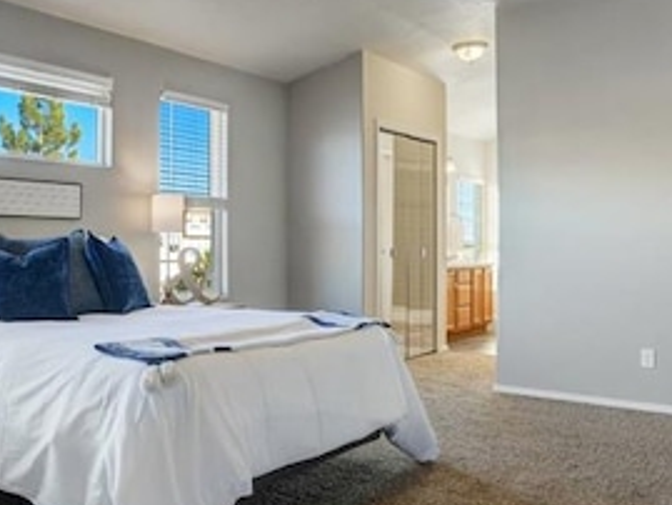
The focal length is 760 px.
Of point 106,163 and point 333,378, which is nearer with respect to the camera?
point 333,378

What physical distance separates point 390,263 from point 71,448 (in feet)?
15.3

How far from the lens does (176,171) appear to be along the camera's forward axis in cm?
574

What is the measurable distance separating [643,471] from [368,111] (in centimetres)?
357

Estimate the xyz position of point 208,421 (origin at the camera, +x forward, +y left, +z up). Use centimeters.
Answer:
(249, 43, -56)

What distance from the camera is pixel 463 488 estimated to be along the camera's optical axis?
11.5 feet

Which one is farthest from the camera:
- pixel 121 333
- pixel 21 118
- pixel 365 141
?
pixel 365 141

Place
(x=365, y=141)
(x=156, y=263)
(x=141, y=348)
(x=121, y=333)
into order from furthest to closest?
(x=365, y=141) → (x=156, y=263) → (x=121, y=333) → (x=141, y=348)

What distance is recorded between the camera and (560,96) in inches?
222

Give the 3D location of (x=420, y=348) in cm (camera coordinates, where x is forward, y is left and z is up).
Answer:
(742, -73, -89)

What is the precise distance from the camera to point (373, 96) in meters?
6.60

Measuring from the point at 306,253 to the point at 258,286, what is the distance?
21.9 inches

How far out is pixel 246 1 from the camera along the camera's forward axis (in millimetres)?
5168

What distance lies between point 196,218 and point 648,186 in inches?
124

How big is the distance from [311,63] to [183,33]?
4.81 ft

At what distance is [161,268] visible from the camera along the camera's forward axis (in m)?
5.57

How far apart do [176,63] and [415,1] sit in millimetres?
1792

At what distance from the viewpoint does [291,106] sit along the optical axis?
22.7 ft

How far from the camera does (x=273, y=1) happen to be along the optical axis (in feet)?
17.3

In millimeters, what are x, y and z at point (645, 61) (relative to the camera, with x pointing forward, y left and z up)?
(5368, -1926, 1242)

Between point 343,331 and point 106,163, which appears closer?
point 343,331

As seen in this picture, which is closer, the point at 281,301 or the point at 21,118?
the point at 21,118

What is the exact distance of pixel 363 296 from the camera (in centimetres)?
649
